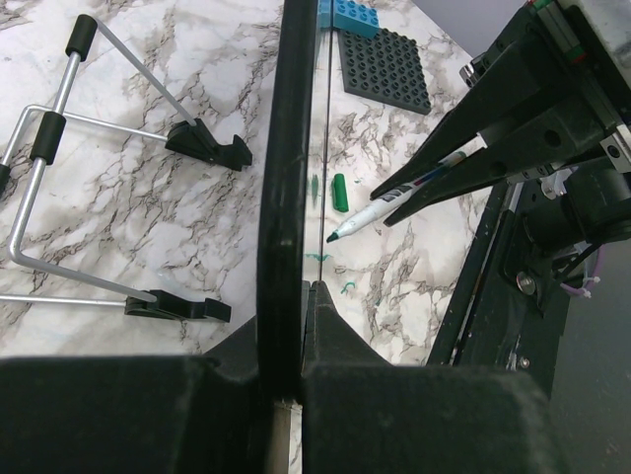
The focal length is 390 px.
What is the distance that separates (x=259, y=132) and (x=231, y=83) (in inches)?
2.45

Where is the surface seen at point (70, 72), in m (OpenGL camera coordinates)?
(-0.136, 0.093, -0.209)

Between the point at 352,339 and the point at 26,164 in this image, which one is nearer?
the point at 352,339

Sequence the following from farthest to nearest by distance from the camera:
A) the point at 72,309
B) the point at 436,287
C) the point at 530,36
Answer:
1. the point at 436,287
2. the point at 72,309
3. the point at 530,36

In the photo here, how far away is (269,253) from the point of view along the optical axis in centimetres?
7.0

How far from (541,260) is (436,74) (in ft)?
0.994

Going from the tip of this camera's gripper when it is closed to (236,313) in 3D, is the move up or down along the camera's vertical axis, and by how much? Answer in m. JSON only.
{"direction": "down", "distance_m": 0.040}

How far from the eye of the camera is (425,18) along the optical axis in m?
0.615

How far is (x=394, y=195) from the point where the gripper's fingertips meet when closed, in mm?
95

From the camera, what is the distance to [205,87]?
384mm

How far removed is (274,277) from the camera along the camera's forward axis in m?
0.070

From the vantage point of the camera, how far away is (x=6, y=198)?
0.275 m

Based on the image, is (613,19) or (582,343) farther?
(582,343)

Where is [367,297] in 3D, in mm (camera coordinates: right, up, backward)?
(48, -54, -376)

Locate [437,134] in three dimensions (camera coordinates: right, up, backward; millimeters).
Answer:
(62, 55, -199)

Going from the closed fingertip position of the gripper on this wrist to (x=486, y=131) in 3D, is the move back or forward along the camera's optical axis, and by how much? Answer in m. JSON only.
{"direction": "forward", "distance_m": 0.036}

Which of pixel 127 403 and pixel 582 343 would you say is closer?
pixel 127 403

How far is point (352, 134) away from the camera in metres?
0.447

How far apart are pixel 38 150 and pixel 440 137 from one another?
0.664ft

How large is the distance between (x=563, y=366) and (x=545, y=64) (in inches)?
16.78

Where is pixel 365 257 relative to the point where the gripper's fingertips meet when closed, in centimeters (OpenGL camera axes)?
(5.4, 0.3, -24.3)

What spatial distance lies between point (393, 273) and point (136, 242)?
0.244 meters

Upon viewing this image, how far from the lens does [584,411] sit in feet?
1.450

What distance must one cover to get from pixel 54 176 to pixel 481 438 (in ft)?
1.142

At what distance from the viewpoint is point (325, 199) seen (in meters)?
0.398

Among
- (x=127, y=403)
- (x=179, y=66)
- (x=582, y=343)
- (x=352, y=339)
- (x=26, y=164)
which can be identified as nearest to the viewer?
(x=127, y=403)

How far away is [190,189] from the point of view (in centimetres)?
33.8
